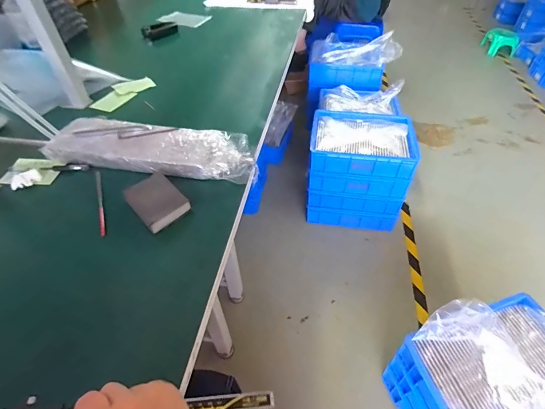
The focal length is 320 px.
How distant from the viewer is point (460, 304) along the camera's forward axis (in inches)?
27.00

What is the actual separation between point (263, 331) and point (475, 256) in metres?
0.96

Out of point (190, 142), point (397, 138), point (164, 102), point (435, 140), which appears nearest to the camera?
point (190, 142)

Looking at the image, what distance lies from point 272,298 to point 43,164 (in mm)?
828

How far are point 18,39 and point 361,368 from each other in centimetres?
134.0

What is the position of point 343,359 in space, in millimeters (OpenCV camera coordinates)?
(236, 510, 1059)

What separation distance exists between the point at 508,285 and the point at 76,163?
152.0cm

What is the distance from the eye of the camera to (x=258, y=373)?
1063 millimetres

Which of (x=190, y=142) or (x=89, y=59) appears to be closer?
(x=190, y=142)

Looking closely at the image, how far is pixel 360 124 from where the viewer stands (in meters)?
1.27

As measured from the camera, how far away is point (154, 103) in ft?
2.72

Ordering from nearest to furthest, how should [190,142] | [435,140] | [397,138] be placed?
[190,142] → [397,138] → [435,140]

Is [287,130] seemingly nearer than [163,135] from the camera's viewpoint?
No

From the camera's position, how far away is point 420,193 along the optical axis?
4.877 feet

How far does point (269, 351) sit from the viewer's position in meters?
1.10

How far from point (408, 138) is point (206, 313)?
1053 mm

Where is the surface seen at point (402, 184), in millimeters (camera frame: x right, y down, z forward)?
(494, -78, 1194)

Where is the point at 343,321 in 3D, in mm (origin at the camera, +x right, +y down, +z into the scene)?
(249, 406, 1116)

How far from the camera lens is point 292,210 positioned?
1489 millimetres

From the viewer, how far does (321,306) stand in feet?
3.81

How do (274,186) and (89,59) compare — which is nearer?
(89,59)

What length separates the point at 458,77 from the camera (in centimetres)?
236.7

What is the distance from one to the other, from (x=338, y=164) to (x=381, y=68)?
0.70 m
